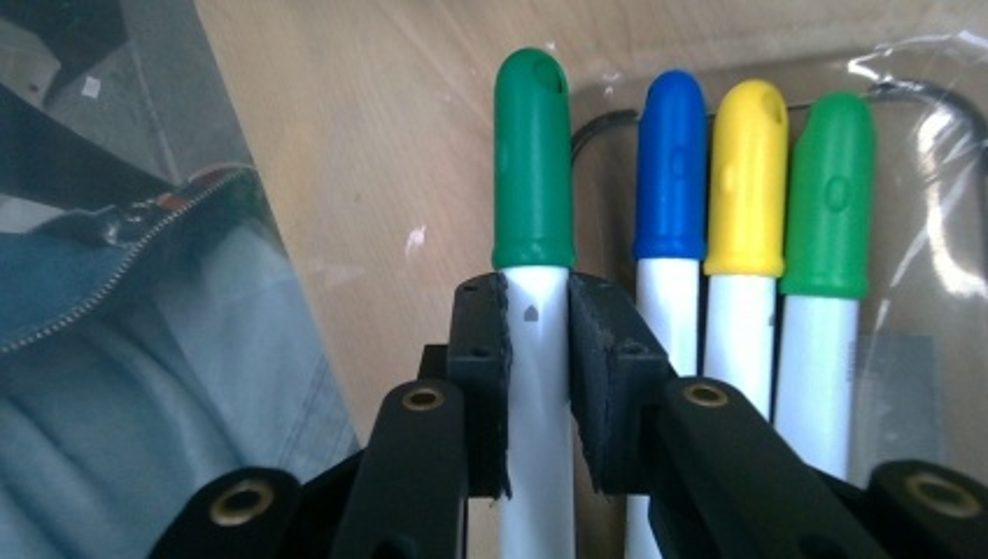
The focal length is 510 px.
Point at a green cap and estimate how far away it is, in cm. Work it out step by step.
Location: (532, 173)
Opposite edges: (495, 159), (569, 159)
Span in the image = 569 - 495 = 74 px
Real span ≈ 1.6 cm
Distance from the camera = focal length × real span / span in the image = 510 × 1.6 / 74 = 11.0 cm
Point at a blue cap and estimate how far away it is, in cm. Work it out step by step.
Location: (669, 215)
Opposite edges: (669, 256), (674, 70)
Span in the image = √((674 - 669)² + (256 - 70)²) = 186 px
Real span ≈ 4.7 cm
Distance from the camera = focal length × real span / span in the image = 510 × 4.7 / 186 = 12.9 cm
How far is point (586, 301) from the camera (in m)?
0.090
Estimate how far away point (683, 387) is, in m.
0.072
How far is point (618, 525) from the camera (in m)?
0.133
